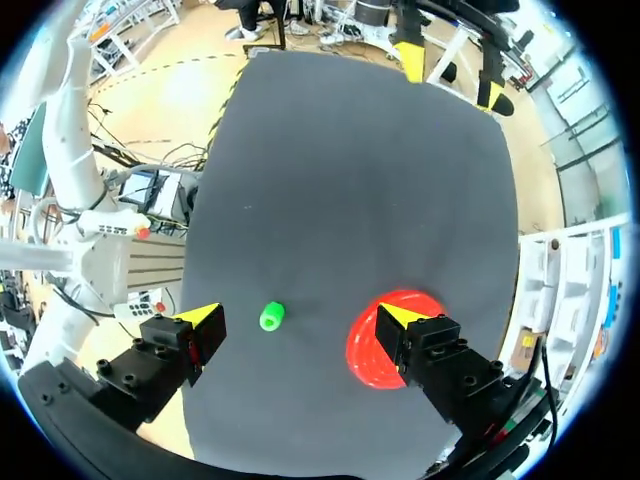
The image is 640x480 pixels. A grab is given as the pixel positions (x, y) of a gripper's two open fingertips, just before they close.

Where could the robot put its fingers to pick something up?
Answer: [[259, 304], [288, 322]]

